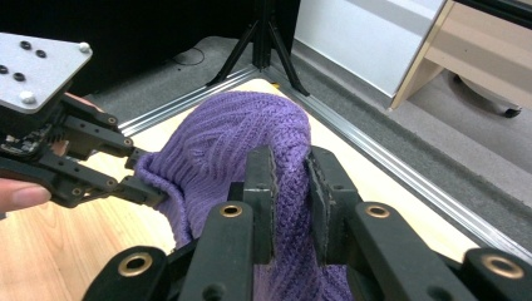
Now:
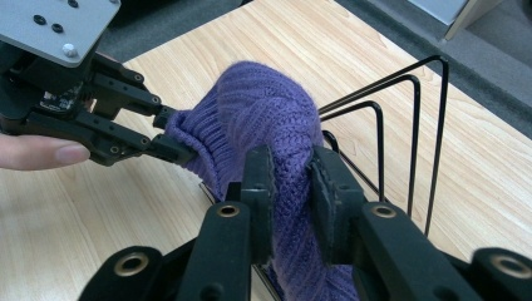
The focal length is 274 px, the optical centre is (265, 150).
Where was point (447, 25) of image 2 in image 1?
[391, 97]
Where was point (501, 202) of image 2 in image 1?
hidden
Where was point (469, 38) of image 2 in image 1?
[411, 107]
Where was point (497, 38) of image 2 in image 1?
[432, 107]
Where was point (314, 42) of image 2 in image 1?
hidden
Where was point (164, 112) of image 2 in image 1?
moved
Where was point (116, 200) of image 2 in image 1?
[99, 267]
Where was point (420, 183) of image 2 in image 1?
hidden
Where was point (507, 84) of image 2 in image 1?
[444, 146]
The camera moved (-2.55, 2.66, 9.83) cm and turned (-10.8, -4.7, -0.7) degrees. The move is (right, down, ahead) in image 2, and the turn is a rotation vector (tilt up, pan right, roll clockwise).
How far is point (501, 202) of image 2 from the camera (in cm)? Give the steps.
Match in image 1: hidden, so can't triangulate
Depth by eye ~ 29.7 cm
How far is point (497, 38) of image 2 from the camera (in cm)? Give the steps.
Match in image 1: (432, 107)
Lens distortion: small
Without the rotation = (432, 107) rotated by (10.8, 4.7, 0.7) degrees = (475, 50)
Disparity in x = 475 - 497 = -22 px
Pixels from centre = 475 - 265 = 210 px
Depth = (focal length * move right - pixels from centre * move ahead) / disparity = (274 * (-2.55) - 210 * 9.83) / (-22) = (-698.7 - 2064.3) / (-22) = -2763 / (-22) = 125.6 cm
